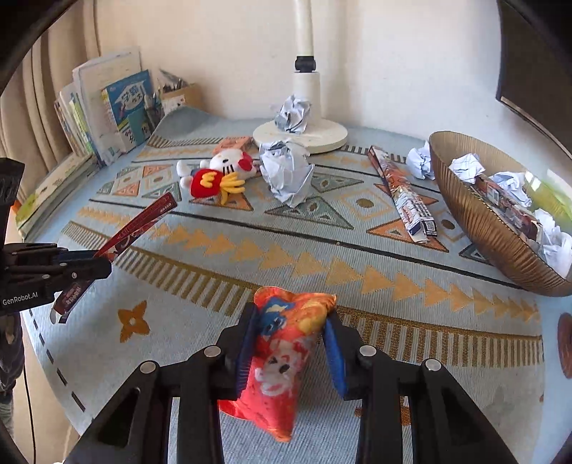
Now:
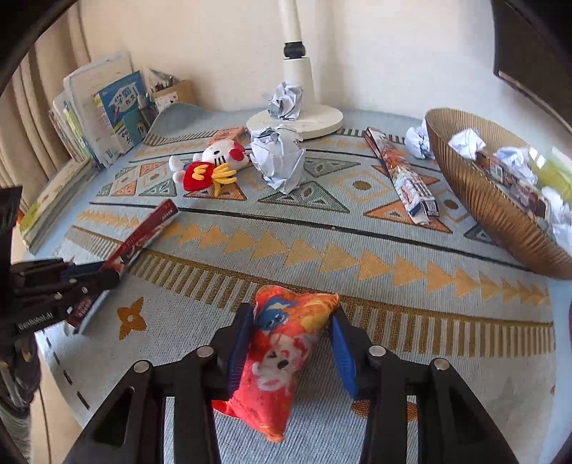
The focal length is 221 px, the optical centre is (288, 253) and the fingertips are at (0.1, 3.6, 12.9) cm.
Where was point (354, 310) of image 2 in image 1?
[357, 321]
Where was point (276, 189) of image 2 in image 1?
[283, 202]
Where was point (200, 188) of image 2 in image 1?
[207, 195]
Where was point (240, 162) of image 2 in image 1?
[248, 173]
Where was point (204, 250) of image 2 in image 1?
[210, 257]
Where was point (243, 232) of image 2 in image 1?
[250, 242]
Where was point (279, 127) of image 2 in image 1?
[288, 140]
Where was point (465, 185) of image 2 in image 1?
[463, 208]
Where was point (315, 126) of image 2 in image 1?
[321, 142]
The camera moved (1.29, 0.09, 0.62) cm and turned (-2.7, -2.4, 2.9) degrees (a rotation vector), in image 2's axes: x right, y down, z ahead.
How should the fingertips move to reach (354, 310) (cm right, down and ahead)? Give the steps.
In image 1: (357, 321)
Lens distortion: too large to triangulate
Depth ≈ 13.4 cm
Right of the camera ≈ 4.2 cm
Down from the camera ≈ 3.7 cm
From the fingertips = (right, down, depth) − fingertips = (4.2, 3.7, 13.4) − (0.1, 3.6, 12.9) = (4.1, 0.1, 0.5) cm
Would the fingertips close on that exact spot? maybe
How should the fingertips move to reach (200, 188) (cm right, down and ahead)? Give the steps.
In image 1: (207, 195)
Lens distortion: too large to triangulate
Depth ≈ 20.7 cm
Right of the camera ≈ -9.0 cm
Down from the camera ≈ -6.6 cm
From the fingertips = (right, down, depth) − fingertips = (-9.0, -6.6, 20.7) − (0.1, 3.6, 12.9) = (-9.1, -10.2, 7.8) cm
Would the fingertips close on that exact spot? no
